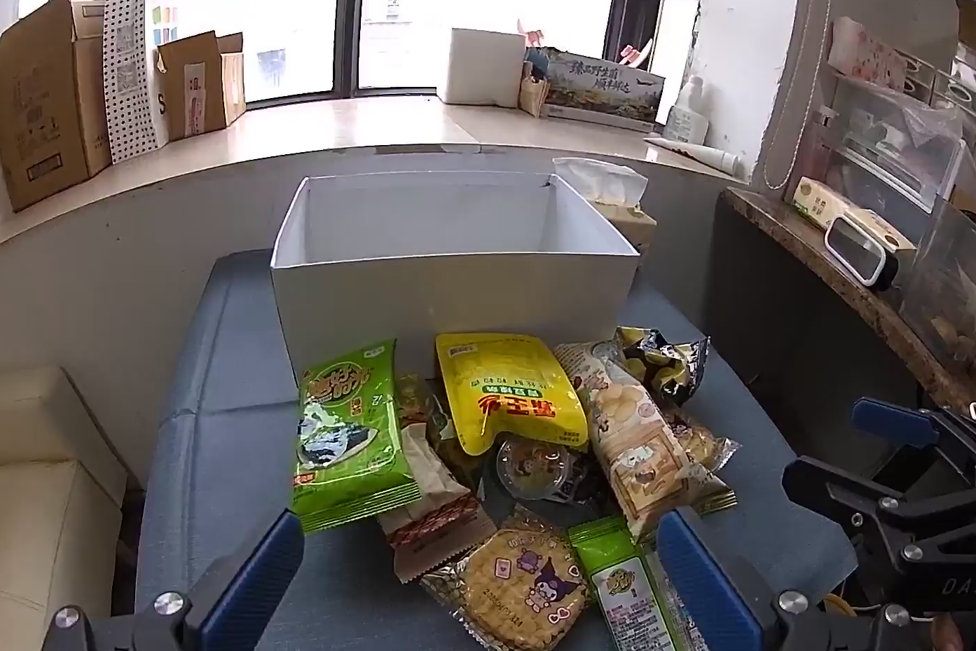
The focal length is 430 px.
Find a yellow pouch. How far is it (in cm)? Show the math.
Location: (509, 392)
Opposite edges: (447, 395), (572, 386)
Span in the image = √((572 - 447)² + (395 - 386)²) = 125 px
Physical span ≈ 8.4 cm
Distance = focal length × physical span / span in the image = 430 × 8.4 / 125 = 28.9 cm
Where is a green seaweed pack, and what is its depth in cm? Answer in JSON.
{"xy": [348, 434], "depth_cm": 25.7}
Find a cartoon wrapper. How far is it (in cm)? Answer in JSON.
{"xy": [527, 591], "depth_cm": 23.2}
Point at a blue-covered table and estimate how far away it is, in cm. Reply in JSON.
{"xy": [225, 462], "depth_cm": 28.6}
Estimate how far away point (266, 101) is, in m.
0.765
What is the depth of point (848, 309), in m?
0.896
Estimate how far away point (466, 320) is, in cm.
33.4
